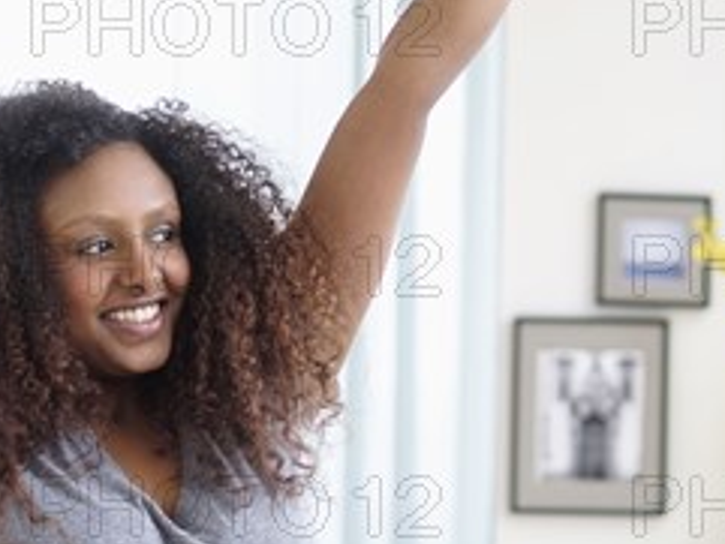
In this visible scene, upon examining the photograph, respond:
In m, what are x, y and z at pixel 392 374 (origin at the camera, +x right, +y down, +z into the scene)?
(0.06, 0.20, 4.72)

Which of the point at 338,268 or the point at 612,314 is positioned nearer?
the point at 338,268

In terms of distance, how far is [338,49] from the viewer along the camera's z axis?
4.79 meters

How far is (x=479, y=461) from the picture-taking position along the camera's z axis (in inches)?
185

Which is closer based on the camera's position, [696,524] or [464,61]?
[464,61]

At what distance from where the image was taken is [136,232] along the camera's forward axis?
1940mm

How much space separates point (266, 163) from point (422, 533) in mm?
2584

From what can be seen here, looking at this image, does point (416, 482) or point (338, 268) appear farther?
point (416, 482)

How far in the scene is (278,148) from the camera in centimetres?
472

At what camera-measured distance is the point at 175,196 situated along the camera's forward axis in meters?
2.03

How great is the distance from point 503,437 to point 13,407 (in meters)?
2.93

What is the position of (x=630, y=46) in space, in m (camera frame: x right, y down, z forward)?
(0.53, -0.45, 4.78)

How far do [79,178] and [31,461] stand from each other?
0.26 meters

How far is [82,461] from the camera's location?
6.11 feet

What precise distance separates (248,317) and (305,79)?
279 cm

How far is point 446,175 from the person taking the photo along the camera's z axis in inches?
188

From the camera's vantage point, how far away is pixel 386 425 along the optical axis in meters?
4.70

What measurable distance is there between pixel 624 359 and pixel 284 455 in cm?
277

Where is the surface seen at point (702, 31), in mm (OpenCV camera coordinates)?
(679, -480, 4794)

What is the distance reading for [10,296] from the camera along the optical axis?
1937 millimetres

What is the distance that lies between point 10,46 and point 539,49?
41.8 inches
